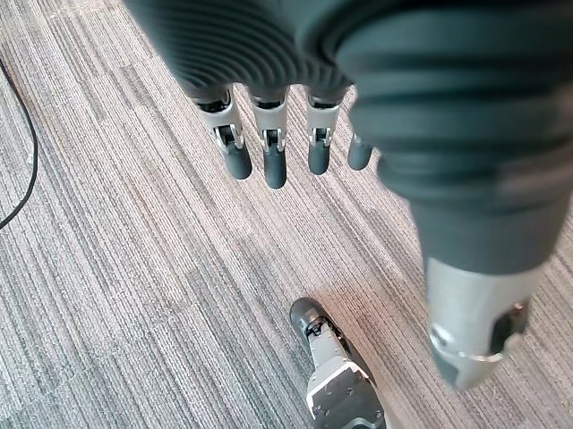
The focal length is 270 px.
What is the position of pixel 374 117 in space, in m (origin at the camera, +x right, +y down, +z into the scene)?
(0.015, -0.020, 0.051)

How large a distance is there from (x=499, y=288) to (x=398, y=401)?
1.547ft

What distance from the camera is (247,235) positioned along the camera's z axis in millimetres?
484

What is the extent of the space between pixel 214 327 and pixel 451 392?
1.296ft

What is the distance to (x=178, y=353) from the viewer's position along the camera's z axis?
426 millimetres

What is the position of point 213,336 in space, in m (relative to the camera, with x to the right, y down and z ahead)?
(-0.131, 0.185, 0.437)

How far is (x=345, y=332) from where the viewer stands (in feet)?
1.471

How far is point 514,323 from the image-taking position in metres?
0.059

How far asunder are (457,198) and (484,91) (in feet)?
0.056

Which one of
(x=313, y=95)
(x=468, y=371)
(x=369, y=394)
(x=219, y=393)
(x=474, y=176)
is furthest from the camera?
(x=219, y=393)

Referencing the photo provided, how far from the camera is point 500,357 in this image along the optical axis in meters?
0.066

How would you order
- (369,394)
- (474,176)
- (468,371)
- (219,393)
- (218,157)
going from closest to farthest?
1. (474,176)
2. (468,371)
3. (369,394)
4. (219,393)
5. (218,157)

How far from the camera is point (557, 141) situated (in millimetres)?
42

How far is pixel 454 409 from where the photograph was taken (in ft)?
1.395

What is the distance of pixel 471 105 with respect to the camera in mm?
41

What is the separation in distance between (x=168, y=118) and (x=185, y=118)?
32 mm

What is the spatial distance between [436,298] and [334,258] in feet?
1.384

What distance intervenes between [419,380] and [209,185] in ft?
1.601

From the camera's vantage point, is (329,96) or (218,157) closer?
(329,96)

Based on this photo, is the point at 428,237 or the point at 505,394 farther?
the point at 505,394

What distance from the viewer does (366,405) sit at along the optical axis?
24.0cm

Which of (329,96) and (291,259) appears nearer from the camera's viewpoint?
(329,96)

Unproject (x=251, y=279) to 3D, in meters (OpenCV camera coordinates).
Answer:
(-0.075, 0.098, 0.465)
